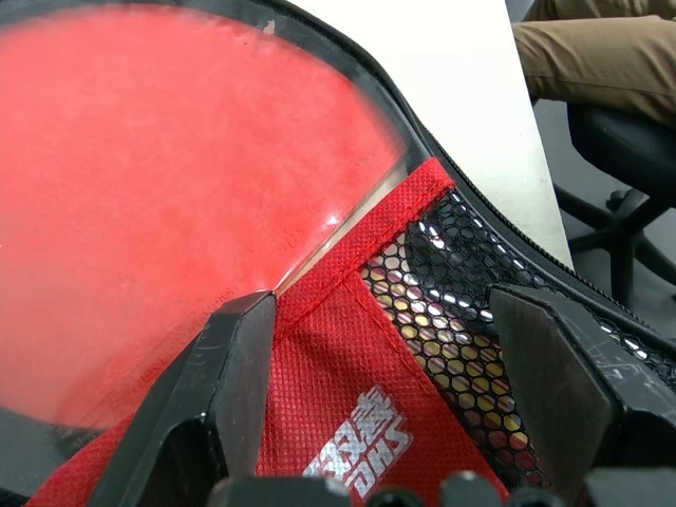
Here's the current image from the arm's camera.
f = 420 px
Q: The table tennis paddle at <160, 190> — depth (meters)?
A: 0.119 meters
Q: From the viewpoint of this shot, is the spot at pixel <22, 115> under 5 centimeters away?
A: No
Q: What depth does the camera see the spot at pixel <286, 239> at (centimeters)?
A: 12.1 centimeters
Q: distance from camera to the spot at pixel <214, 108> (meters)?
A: 0.135 meters
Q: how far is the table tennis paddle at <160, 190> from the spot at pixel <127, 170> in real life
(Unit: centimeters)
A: 1.2 centimeters
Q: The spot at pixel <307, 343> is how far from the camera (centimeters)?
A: 10.7 centimeters
